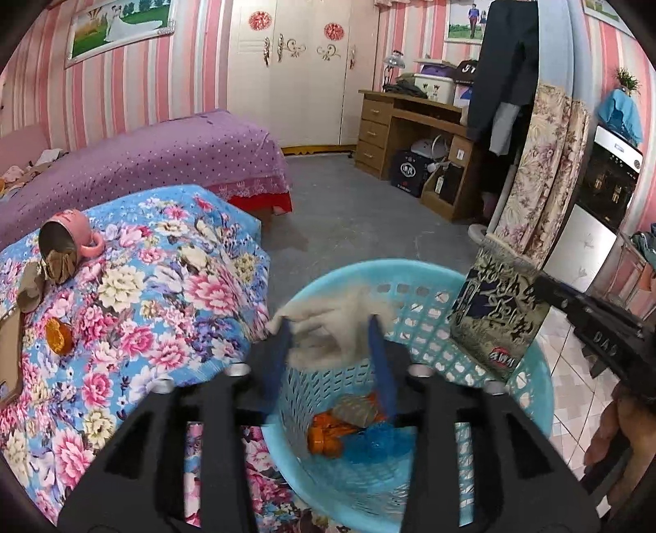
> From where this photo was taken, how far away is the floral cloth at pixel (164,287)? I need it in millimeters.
About 199 mm
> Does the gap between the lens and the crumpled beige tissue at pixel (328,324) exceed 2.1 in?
Yep
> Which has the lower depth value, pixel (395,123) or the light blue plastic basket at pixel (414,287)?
The light blue plastic basket at pixel (414,287)
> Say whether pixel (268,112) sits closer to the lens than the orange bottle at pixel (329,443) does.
Nope
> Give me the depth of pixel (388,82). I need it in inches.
About 77.5 in
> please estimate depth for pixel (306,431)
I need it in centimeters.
About 27.1 cm
